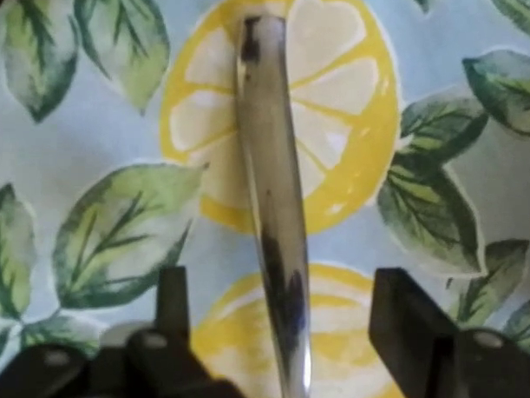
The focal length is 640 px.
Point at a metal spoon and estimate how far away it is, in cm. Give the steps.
Position in the image: (266, 134)
Opposite edges: (255, 233), (305, 227)
Apparent span = √((305 - 255)² + (233 - 227)²) = 50 px
Actual span ≈ 1.5 cm
Depth = focal length · actual span / apparent span = 640 · 1.5 / 50 = 19.2 cm
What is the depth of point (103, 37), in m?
0.180
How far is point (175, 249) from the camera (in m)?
0.188
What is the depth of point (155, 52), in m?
0.183
